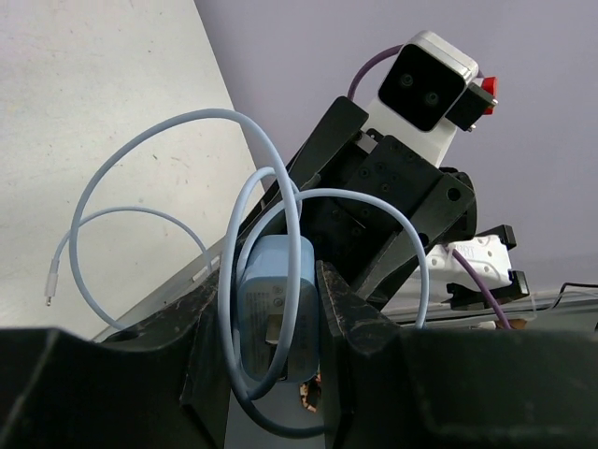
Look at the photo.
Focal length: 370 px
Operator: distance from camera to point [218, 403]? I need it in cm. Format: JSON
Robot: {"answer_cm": 10.5}
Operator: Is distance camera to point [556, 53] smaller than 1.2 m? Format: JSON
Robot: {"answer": true}
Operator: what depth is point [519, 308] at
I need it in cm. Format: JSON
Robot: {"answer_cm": 68.0}
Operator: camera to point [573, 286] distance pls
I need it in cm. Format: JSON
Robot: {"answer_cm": 64.5}
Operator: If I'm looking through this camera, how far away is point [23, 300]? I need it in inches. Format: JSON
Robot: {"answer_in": 12.5}
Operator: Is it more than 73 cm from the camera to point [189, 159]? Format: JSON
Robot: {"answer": false}
